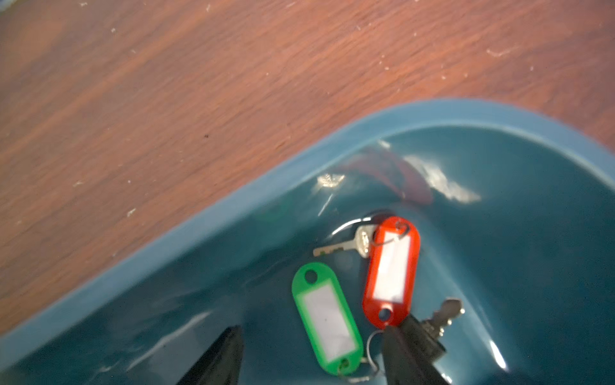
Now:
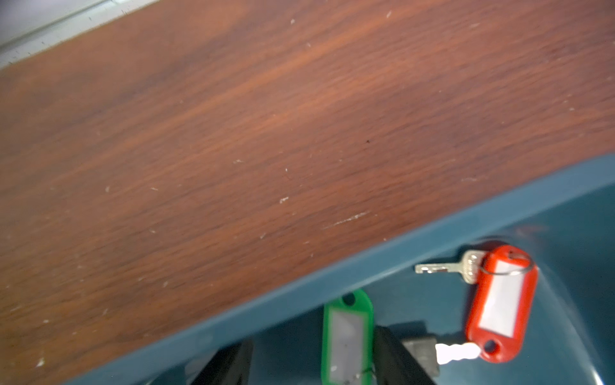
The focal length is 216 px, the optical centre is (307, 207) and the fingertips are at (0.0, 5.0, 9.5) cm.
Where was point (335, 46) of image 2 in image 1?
[160, 48]
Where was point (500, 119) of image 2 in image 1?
[326, 89]
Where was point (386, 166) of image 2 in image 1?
[227, 156]
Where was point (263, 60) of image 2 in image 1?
[88, 75]
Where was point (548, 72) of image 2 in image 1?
[362, 38]
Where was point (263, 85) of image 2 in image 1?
[92, 100]
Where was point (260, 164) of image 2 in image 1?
[101, 181]
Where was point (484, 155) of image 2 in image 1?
[316, 126]
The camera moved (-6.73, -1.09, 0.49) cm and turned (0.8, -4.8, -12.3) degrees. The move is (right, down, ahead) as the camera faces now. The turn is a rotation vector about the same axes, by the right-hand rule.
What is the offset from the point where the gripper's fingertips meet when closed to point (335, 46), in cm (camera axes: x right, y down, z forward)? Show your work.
Same point in image 1: (160, 48)
Lens distortion: small
With the camera's turn undone = (160, 48) rotated by (-0.8, 4.8, 12.3) degrees = (220, 35)
Parallax in x = 220 - 335 = -115 px
Pixels from centre = 220 - 307 = -87 px
Depth = (focal length * move right - pixels from centre * move ahead) / parallax = (216 * (-6.73) - (-87) * 0.49) / (-115) = (-1453.68 - (-42.63)) / (-115) = -1411.05 / (-115) = 12.3 cm
Right of the camera ~ 1.6 cm
Down from the camera ~ -8.6 cm
Offset = (right, down, depth) - fingertips = (1.6, -8.6, 12.3) - (0.0, 5.0, 9.5) = (1.6, -13.6, 2.8) cm
Would closing now pinch that exact spot? no
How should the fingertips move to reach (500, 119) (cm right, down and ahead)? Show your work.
Same point in image 1: (326, 89)
Lens distortion: small
With the camera's turn undone = (326, 89) rotated by (-0.8, 4.8, 12.3) degrees = (369, 100)
Parallax in x = 369 - 500 = -131 px
Pixels from centre = 369 - 307 = 62 px
Depth = (focal length * move right - pixels from centre * move ahead) / parallax = (216 * (-6.73) - 62 * 0.49) / (-131) = (-1453.68 - 30.38) / (-131) = -1484.06 / (-131) = 11.3 cm
Right of the camera ~ 10.1 cm
Down from the camera ~ -4.3 cm
Offset = (right, down, depth) - fingertips = (10.1, -4.3, 11.3) - (0.0, 5.0, 9.5) = (10.1, -9.3, 1.8) cm
Would closing now pinch that exact spot? no
